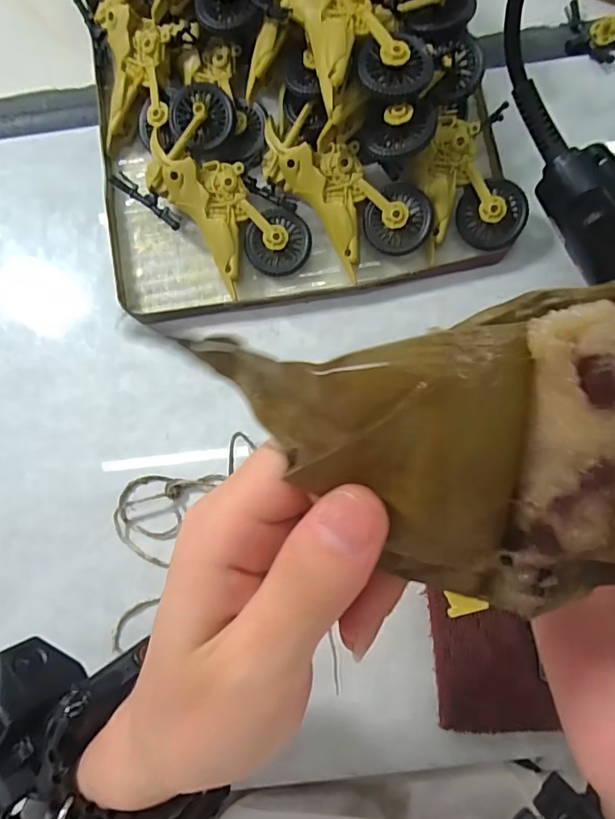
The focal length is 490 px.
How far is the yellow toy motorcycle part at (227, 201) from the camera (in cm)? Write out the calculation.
Edge pixels: (197, 103), (235, 298)
True size ≈ 11.5 cm
Size in pixels = √((235 - 197)² + (298 - 103)²) = 199 px
Distance from the camera = focal length × true size / size in pixels = 490 × 11.5 / 199 = 28.3 cm
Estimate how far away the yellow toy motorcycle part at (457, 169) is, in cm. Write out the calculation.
Edge pixels: (502, 104), (501, 250)
True size ≈ 8.5 cm
Size in pixels = √((502 - 501)² + (250 - 104)²) = 146 px
Distance from the camera = focal length × true size / size in pixels = 490 × 8.5 / 146 = 28.5 cm
